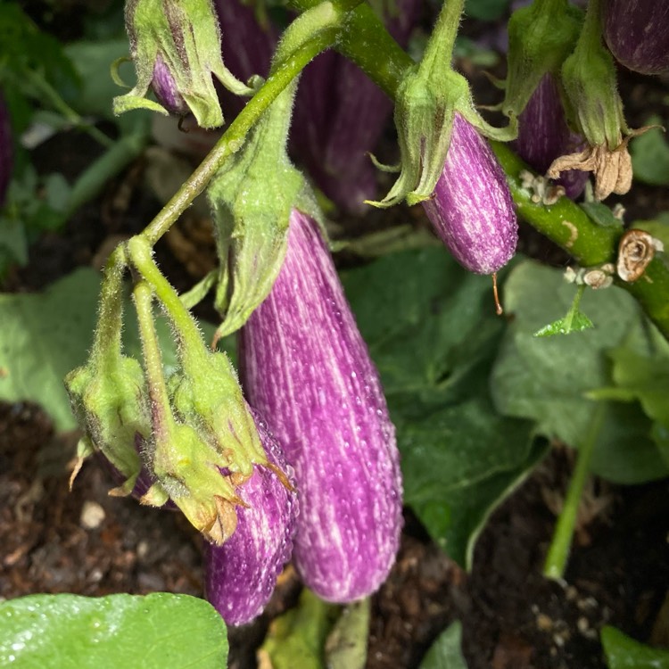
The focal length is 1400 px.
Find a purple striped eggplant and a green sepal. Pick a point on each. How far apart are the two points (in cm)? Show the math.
Purple striped eggplant: pixel (325, 421), depth ≈ 32.5 cm
Green sepal: pixel (253, 215), depth ≈ 29.3 cm
Difference in the image plane ≈ 4.7 cm
Depth difference = 32.5 − 29.3 = 3.2 cm
Total distance = √(difference in the image plane² + depth difference²) = √(4.7² + 3.2²) = 5.7 cm
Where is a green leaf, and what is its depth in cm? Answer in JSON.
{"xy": [441, 390], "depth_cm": 42.3}
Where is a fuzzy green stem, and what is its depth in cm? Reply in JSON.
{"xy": [572, 500], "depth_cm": 40.5}
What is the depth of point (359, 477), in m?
0.331
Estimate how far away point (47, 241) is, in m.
0.524
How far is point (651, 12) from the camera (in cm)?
27.3
